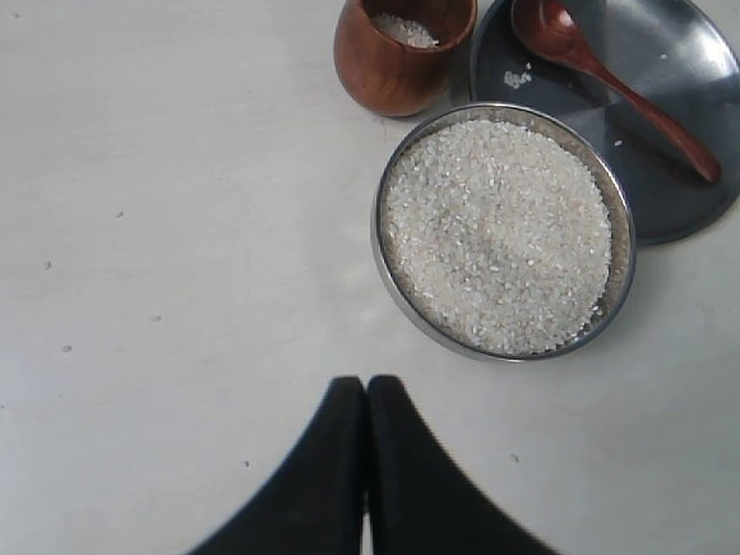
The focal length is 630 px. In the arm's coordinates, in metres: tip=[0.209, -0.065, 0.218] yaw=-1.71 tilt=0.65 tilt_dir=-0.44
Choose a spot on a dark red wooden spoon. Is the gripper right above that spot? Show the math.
Dark red wooden spoon: pixel (545, 27)
Going straight down, the gripper lands at: (267, 422)
Gap right in the picture: about 0.172 m
Gap up in the picture: about 0.254 m
Picture right, in the arm's axes = (cos(yaw), sin(yaw)) = (cos(-1.71), sin(-1.71)) = (-0.139, -0.990)
Picture up, in the arm's axes = (-sin(yaw), cos(yaw)) = (0.990, -0.139)
Move = gap right * picture right + gap up * picture up = 0.172 * (-0.139, -0.990) + 0.254 * (0.990, -0.139) = (0.228, -0.206) m
Target = tip + move = (0.209, -0.065) + (0.228, -0.206) = (0.437, -0.271) m
Distance to move = sqrt(0.228^2 + (-0.206)^2) = 0.307 m
Lined up (within 0.02 m)? 0.307 >= 0.02, so no
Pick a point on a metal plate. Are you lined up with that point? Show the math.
Metal plate: pixel (644, 29)
Going straight down, the gripper lands at: (267, 422)
Gap right in the picture: about 0.251 m
Gap up in the picture: about 0.266 m
Picture right, in the arm's axes = (cos(yaw), sin(yaw)) = (cos(-1.71), sin(-1.71)) = (-0.139, -0.990)
Picture up, in the arm's axes = (-sin(yaw), cos(yaw)) = (0.990, -0.139)
Move = gap right * picture right + gap up * picture up = 0.251 * (-0.139, -0.990) + 0.266 * (0.990, -0.139) = (0.228, -0.285) m
Target = tip + move = (0.209, -0.065) + (0.228, -0.285) = (0.437, -0.350) m
Distance to move = sqrt(0.228^2 + (-0.285)^2) = 0.365 m
Lined up (within 0.02 m)? 0.365 >= 0.02, so no
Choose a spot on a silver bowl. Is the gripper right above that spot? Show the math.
Silver bowl: pixel (533, 120)
Going straight down, the gripper lands at: (267, 422)
Gap right in the picture: about 0.132 m
Gap up in the picture: about 0.159 m
Picture right, in the arm's axes = (cos(yaw), sin(yaw)) = (cos(-1.71), sin(-1.71)) = (-0.139, -0.990)
Picture up, in the arm's axes = (-sin(yaw), cos(yaw)) = (0.990, -0.139)
Move = gap right * picture right + gap up * picture up = 0.132 * (-0.139, -0.990) + 0.159 * (0.990, -0.139) = (0.139, -0.153) m
Target = tip + move = (0.209, -0.065) + (0.139, -0.153) = (0.348, -0.218) m
Distance to move = sqrt(0.139^2 + (-0.153)^2) = 0.207 m
Lined up (within 0.02 m)? 0.207 >= 0.02, so no
